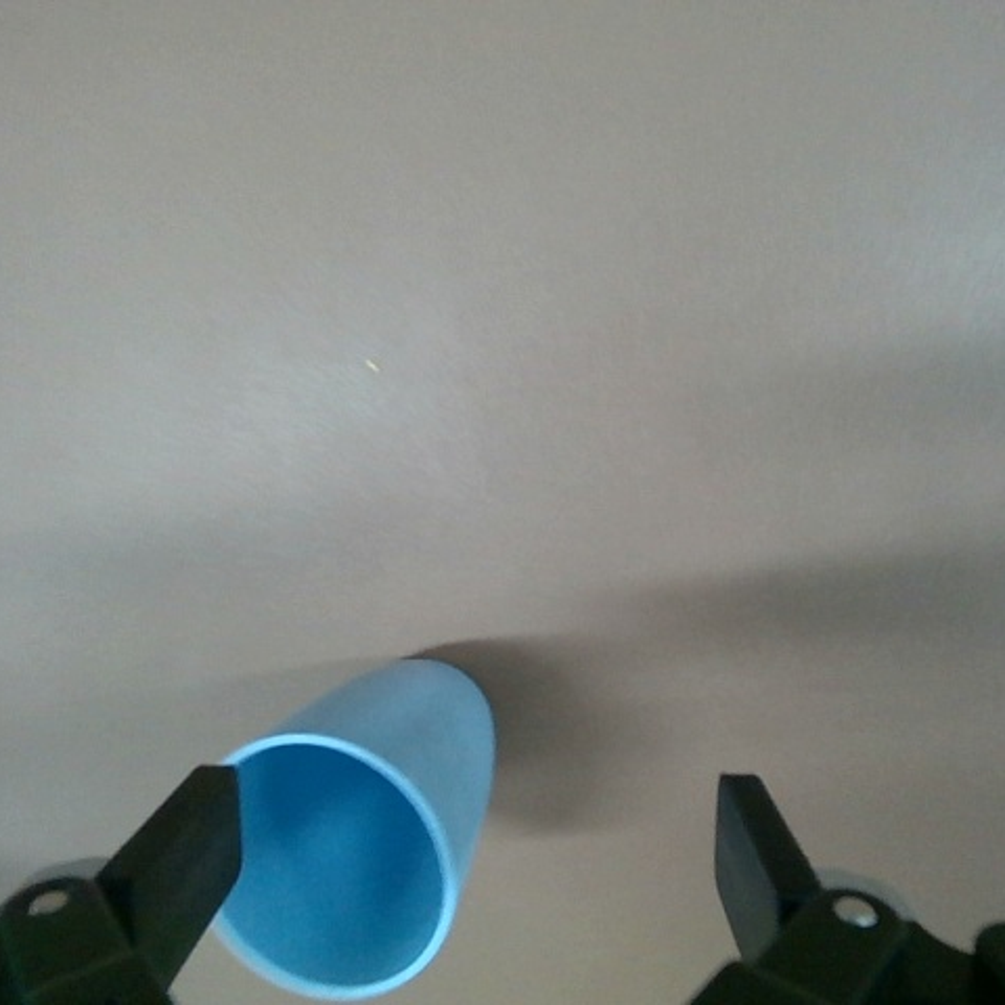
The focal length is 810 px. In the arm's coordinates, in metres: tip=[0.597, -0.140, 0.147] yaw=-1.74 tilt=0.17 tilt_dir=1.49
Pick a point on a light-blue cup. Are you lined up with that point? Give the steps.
Light-blue cup: pixel (367, 790)
Going straight down, the gripper lands at: (567, 633)
Error right in the picture ≈ -0.076 m
Error up in the picture ≈ -0.058 m
Picture right, in the arm's axes = (cos(yaw), sin(yaw)) = (cos(-1.74), sin(-1.74)) = (-0.168, -0.986)
Picture up, in the arm's axes = (-sin(yaw), cos(yaw)) = (0.986, -0.168)
Move = error right · picture right + error up · picture up = -0.076 · (-0.168, -0.986) + (-0.058) · (0.986, -0.168) = (-0.044, 0.085) m
Goal = tip + move = (0.597, -0.140) + (-0.044, 0.085) = (0.553, -0.055) m
Distance to move = √((-0.044)² + 0.085²) = 0.096 m
Lined up (within 0.02 m)? 0.096 ≥ 0.02, so no
